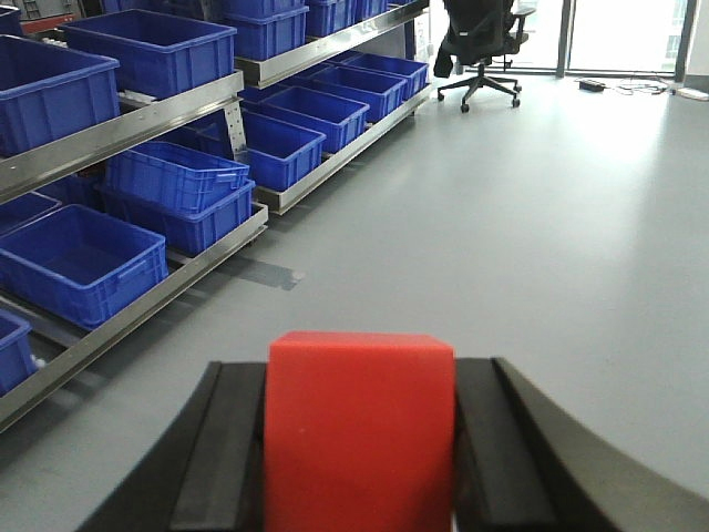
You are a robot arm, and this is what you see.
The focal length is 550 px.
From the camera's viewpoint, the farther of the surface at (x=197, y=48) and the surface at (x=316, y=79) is the surface at (x=316, y=79).
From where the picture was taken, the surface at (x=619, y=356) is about 1.54 meters away.
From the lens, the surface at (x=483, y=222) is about 2.29 meters away.
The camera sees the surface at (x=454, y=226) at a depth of 2.29 meters.
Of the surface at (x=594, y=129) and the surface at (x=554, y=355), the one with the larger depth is the surface at (x=594, y=129).
